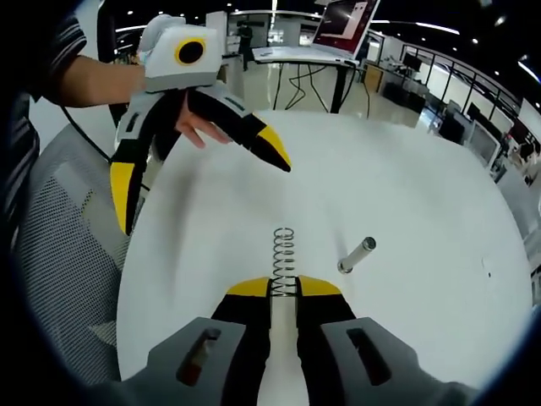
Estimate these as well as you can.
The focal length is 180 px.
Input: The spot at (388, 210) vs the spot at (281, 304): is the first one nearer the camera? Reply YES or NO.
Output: NO
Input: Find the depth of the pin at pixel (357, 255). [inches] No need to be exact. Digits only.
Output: 5
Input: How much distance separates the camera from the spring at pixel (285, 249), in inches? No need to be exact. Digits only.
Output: 7
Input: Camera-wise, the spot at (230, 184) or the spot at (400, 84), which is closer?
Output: spot at (230, 184)
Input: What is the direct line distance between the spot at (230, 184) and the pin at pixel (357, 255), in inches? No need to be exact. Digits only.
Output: 7
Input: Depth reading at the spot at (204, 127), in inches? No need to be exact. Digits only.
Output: 8
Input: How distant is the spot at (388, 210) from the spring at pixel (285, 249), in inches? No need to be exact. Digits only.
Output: 6
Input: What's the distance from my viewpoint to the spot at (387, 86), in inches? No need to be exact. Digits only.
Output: 127
